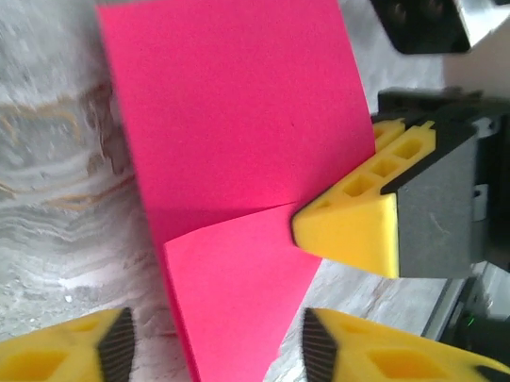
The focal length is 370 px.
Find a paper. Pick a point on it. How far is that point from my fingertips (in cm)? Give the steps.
Where the fingertips would meet: pixel (218, 329), depth ~ 9.3 cm
Paper: pixel (240, 92), depth ~ 14.5 cm
Forward = object depth - fingertip depth = 14.5 - 9.3 = 5.2 cm
Right of the fingertips ~ 1.0 cm
Down from the fingertips ~ -7.3 cm
Distance = sqrt(forward**2 + right**2 + down**2) = sqrt(5.2**2 + 1.0**2 + (-7.3)**2) = 9.0 cm
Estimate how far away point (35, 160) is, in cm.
14.4
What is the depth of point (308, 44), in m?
0.15
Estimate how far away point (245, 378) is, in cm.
15.4
